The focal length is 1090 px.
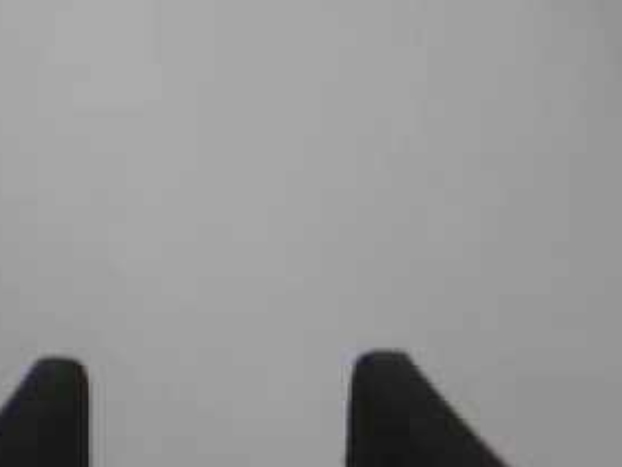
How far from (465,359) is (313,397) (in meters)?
0.06

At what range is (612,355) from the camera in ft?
1.36

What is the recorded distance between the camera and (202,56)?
484 millimetres

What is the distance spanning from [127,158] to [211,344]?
3.68 inches

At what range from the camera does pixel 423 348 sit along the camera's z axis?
40.8 cm

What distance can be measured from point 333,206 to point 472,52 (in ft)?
0.38

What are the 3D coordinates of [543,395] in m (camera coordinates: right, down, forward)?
(0.080, 0.056, 0.402)

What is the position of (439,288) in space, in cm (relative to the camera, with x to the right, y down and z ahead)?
(4.8, 2.0, 42.4)

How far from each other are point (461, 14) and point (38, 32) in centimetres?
19.9

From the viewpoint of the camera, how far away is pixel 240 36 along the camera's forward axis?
49.5 centimetres

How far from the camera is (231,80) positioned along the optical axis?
18.78 inches

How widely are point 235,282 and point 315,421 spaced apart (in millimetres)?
62

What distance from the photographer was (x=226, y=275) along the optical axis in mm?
416

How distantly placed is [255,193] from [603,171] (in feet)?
0.48

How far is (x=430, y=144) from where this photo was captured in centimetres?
46.7

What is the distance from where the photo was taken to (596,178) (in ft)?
1.53

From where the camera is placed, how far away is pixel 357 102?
1.565ft

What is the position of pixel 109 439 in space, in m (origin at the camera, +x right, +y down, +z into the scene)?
(-0.068, 0.069, 0.372)
